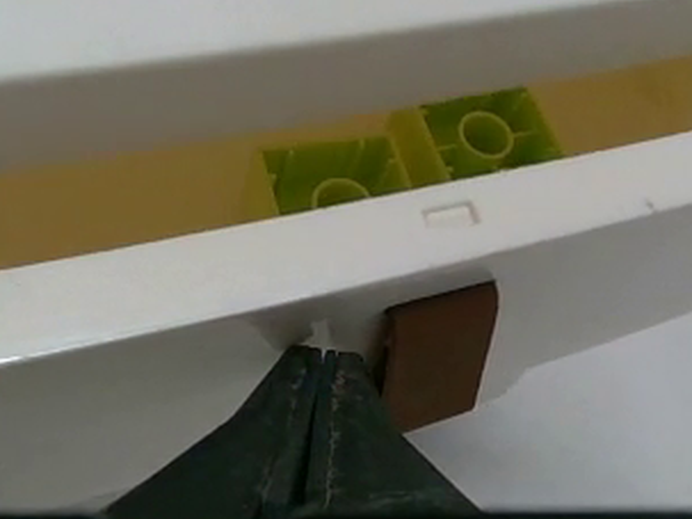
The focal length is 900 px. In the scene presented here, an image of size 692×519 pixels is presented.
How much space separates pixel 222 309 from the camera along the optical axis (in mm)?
122

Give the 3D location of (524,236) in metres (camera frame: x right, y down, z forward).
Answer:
(0.027, -0.003, 0.137)

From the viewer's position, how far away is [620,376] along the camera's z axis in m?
0.399

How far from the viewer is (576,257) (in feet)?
0.493

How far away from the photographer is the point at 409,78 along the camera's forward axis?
14.0cm

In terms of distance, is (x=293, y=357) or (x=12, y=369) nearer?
(x=12, y=369)

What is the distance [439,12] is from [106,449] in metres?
0.090

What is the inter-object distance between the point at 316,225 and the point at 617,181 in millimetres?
52

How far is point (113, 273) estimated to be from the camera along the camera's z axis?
0.393 ft

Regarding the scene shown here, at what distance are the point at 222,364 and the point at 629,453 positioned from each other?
0.289 metres

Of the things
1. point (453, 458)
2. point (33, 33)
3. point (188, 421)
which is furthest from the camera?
point (453, 458)

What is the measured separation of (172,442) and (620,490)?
0.263m

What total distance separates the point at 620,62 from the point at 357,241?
0.065 meters

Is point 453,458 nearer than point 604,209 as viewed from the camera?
No

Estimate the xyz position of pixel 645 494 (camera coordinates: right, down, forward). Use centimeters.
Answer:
(12.6, 9.9, 37.3)

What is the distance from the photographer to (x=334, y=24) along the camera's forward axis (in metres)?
0.125

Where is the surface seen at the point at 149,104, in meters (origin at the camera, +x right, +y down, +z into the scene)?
(-0.027, -0.021, 0.123)

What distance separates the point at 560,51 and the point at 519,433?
252 mm

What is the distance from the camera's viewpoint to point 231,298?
12.3cm

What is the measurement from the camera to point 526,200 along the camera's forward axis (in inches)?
5.52

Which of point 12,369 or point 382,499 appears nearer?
point 382,499

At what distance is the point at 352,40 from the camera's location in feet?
0.416

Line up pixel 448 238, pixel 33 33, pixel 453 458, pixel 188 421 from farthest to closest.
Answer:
pixel 453 458
pixel 188 421
pixel 448 238
pixel 33 33
